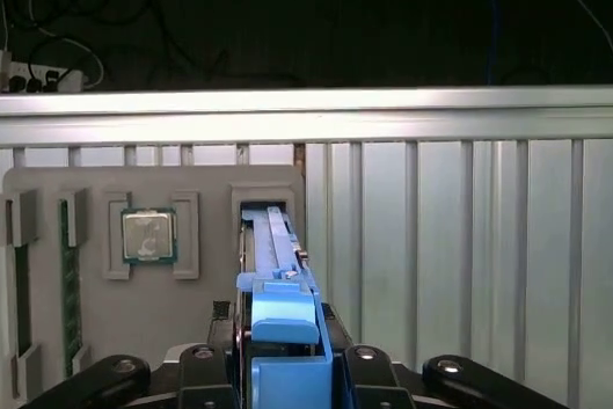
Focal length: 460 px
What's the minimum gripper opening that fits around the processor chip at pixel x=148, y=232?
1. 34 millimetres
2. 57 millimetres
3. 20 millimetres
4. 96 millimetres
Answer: 1
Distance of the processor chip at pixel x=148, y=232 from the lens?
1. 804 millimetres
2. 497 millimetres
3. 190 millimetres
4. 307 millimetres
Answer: 4
